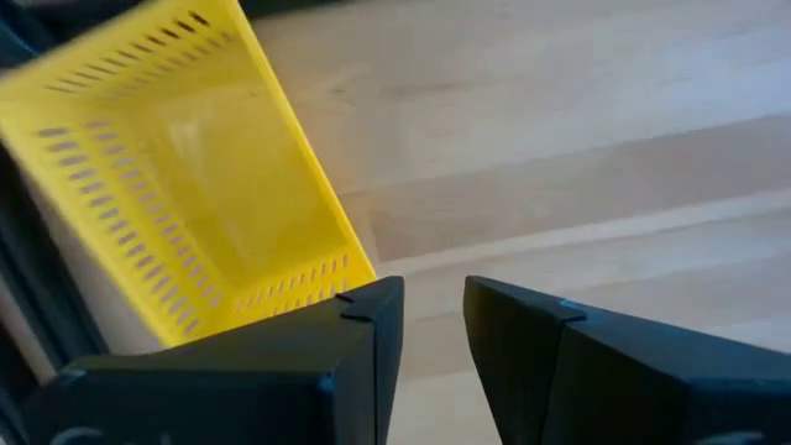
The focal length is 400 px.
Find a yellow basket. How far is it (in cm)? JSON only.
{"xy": [155, 137], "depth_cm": 21.2}
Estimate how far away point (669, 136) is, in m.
0.24
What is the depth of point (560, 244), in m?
0.26
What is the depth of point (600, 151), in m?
0.24
